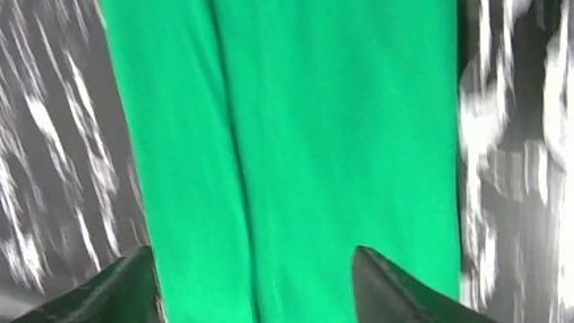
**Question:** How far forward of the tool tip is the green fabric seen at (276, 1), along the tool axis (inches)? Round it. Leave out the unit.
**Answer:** 7

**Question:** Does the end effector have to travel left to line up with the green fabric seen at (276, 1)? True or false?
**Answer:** False

